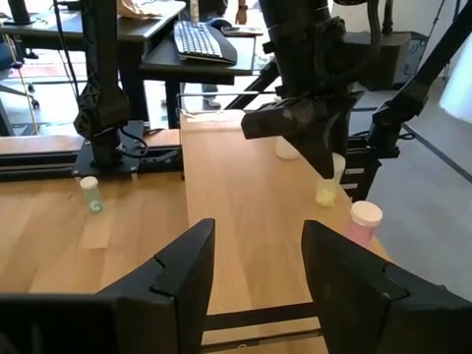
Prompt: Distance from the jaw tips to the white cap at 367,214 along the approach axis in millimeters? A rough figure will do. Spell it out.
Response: one hundred fifty-five millimetres

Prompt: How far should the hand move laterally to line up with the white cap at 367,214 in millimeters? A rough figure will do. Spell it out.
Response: right: one hundred nine millimetres

